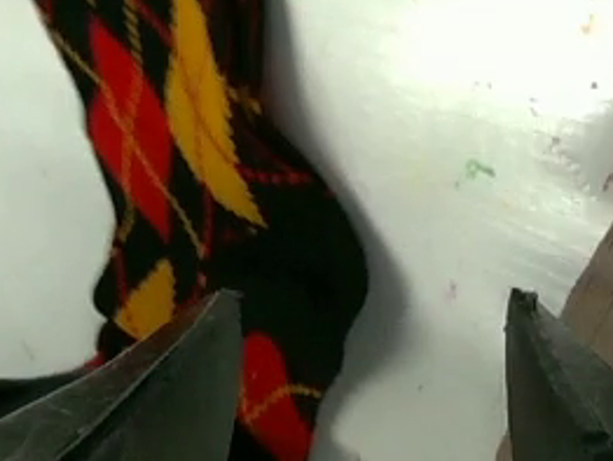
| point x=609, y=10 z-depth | 15.3 cm. |
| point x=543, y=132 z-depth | 17.0 cm. |
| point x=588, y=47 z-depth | 15.8 cm. |
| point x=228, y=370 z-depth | 14.0 cm. |
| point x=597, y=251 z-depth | 16.6 cm. |
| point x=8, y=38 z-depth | 29.3 cm. |
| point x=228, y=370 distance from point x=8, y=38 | 19.0 cm. |
